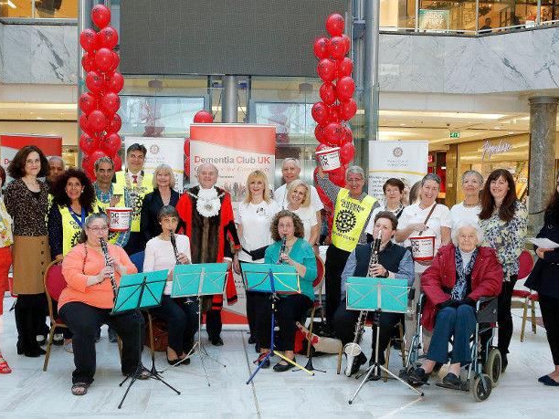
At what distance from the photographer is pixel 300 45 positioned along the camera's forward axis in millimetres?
8166

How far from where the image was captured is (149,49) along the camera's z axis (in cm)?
790

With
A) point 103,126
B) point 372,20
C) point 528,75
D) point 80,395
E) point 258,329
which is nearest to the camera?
point 80,395

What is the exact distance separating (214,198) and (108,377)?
5.62 feet

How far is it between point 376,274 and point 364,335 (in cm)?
173

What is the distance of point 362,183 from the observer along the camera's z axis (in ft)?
17.1

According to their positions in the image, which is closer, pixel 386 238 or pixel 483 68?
pixel 386 238

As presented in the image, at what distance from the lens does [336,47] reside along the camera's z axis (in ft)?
23.8

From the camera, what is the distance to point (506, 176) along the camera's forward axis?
440 cm

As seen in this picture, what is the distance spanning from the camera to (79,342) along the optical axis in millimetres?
4032

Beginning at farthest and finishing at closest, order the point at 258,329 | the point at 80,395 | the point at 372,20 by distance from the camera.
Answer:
the point at 372,20, the point at 258,329, the point at 80,395

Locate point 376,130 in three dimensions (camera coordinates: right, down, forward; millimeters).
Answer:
(1404, -1136, 8662)

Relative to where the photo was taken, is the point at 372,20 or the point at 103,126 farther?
the point at 372,20

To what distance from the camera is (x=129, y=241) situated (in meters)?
5.28

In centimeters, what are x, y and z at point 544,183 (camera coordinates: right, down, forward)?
(601, -60, 1372)

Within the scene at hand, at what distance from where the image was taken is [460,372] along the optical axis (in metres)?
4.16

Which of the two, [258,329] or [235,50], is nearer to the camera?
[258,329]

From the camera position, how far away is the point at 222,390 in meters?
4.12

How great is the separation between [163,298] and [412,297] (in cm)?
188

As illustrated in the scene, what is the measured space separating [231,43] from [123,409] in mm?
5531

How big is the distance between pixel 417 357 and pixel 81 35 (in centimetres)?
530

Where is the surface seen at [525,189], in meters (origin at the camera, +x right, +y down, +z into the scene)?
(6.21, -0.51, 15.27)

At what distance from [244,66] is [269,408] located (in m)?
5.35
